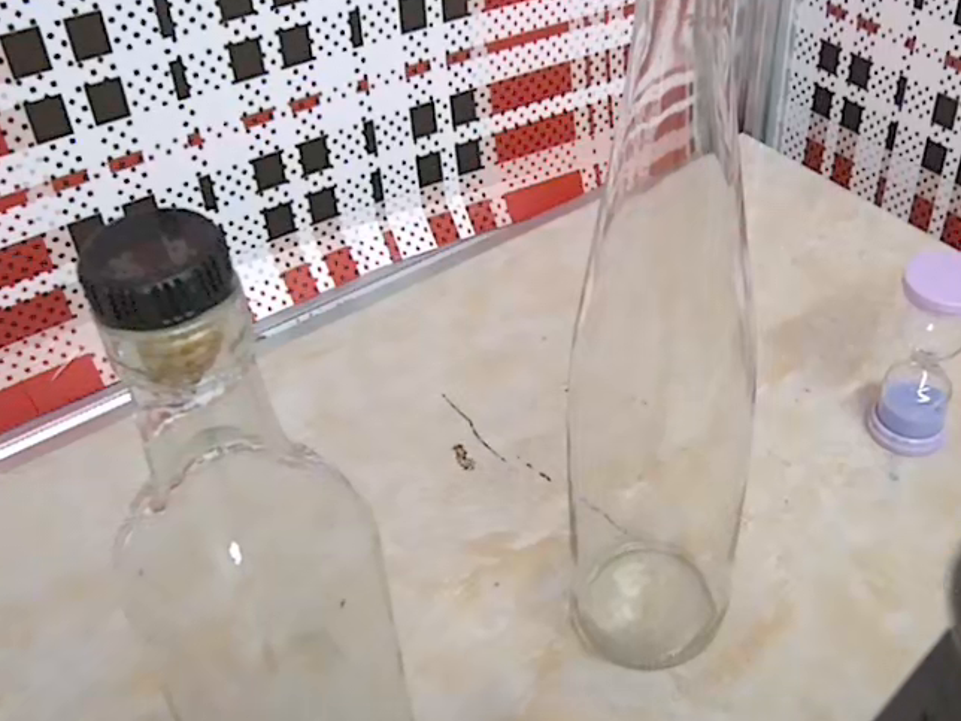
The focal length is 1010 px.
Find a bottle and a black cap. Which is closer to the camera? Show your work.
Bottle: at (255, 585), depth ≈ 24.9 cm
Black cap: at (155, 263), depth ≈ 20.4 cm
Depths: 20.4 < 24.9
Closer to the camera: black cap
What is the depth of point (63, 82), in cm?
51.6
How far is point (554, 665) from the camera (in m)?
0.458
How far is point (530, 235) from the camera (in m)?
0.700
